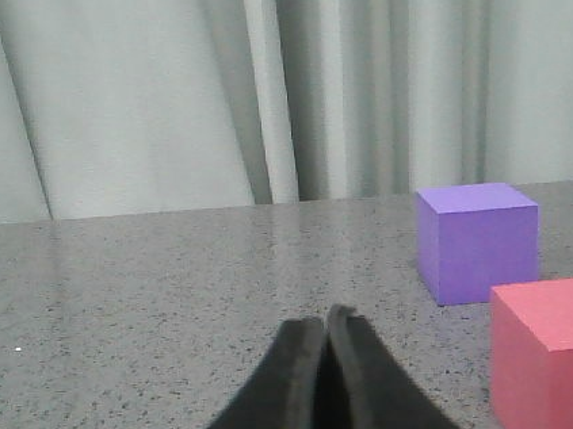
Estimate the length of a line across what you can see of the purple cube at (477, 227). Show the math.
Actual size: about 7.7 cm
Edge pixels: (475, 185), (482, 301)
Size in the image = sqrt((482 - 475)^2 + (301 - 185)^2) = 116 px
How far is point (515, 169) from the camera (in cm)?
69.1
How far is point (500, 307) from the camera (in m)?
0.279
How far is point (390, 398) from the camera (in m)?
0.087
